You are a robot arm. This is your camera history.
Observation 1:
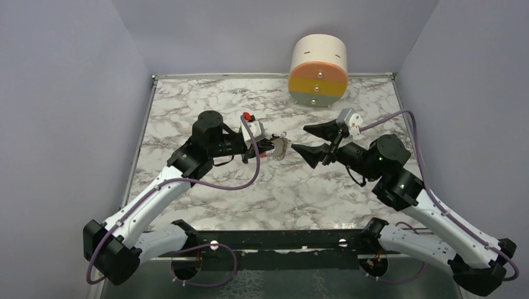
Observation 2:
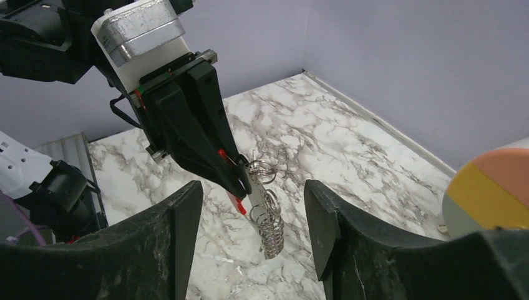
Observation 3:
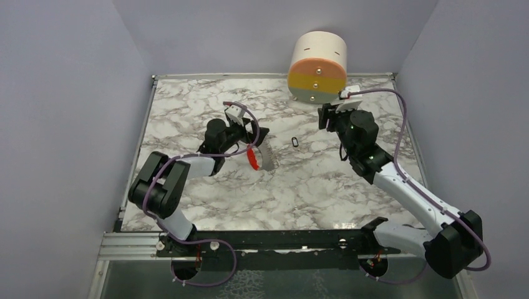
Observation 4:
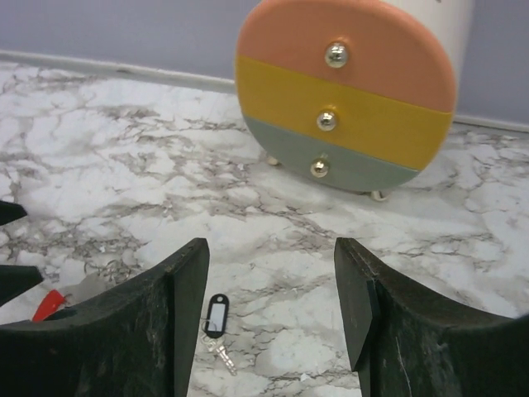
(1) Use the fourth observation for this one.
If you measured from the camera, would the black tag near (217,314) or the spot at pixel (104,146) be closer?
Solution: The black tag near (217,314).
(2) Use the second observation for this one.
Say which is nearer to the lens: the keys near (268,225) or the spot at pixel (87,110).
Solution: The keys near (268,225).
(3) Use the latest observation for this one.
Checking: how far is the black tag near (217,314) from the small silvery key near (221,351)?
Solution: 39 mm.
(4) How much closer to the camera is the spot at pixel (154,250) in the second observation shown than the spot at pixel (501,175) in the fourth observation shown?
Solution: 396 mm.
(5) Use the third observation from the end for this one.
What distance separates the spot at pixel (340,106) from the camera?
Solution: 828 mm.
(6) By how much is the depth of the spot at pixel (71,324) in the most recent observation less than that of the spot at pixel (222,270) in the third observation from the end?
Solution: 408 mm.
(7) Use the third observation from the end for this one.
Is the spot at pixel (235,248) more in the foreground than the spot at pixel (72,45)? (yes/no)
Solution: No.
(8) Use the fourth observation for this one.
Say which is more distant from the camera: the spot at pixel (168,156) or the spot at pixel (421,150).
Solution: The spot at pixel (168,156).
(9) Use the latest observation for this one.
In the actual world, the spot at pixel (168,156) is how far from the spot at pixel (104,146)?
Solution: 100 mm.
